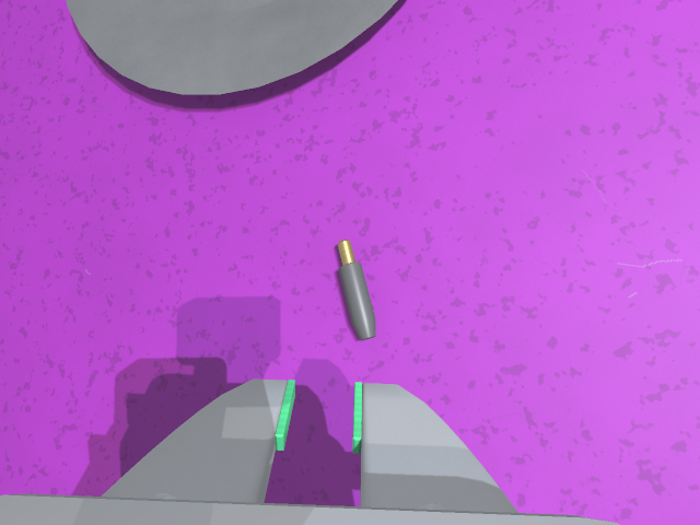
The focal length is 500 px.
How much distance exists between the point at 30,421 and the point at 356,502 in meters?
0.172

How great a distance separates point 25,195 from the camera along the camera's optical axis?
0.276 m

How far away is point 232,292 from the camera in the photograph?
226 mm

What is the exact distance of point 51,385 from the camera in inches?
9.85

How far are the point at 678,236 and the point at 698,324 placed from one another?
0.100 feet

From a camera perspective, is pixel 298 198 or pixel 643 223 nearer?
pixel 643 223

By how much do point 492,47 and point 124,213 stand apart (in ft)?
0.621

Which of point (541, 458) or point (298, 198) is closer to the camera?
point (541, 458)

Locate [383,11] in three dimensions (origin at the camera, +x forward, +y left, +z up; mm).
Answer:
(207, -14, 104)

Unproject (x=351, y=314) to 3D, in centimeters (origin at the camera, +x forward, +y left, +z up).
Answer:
(19.9, -0.1, -2.1)

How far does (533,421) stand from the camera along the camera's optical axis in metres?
0.180

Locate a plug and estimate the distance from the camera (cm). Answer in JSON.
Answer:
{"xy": [357, 292], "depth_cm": 19.8}

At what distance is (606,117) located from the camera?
188 millimetres

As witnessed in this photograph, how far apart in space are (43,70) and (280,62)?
160 mm

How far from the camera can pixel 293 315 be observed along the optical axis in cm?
21.5

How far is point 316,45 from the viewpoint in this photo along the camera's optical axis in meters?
0.216

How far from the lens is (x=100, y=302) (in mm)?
249
